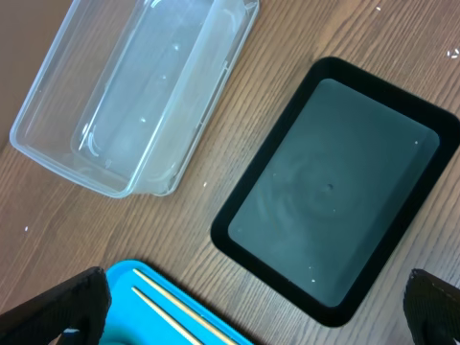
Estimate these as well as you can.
Prompt: Counting pixel columns from the left edge, does the black tray located at <316, 215> come before the middle column?
Response: no

Prompt: If I push the black tray located at <316, 215> from its right side, will it move away from the centre or toward the centre of the photo?
Response: toward the centre

